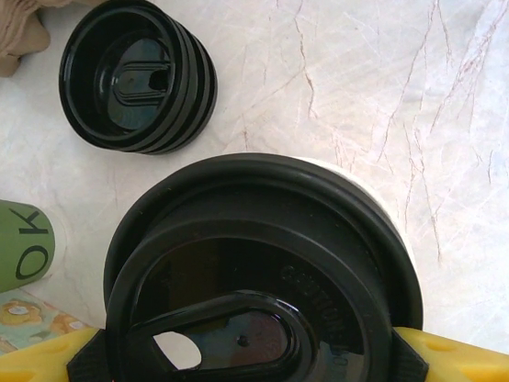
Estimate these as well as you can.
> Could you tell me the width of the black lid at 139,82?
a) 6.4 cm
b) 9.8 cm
b)
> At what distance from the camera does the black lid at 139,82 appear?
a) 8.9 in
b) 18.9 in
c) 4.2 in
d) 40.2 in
a)
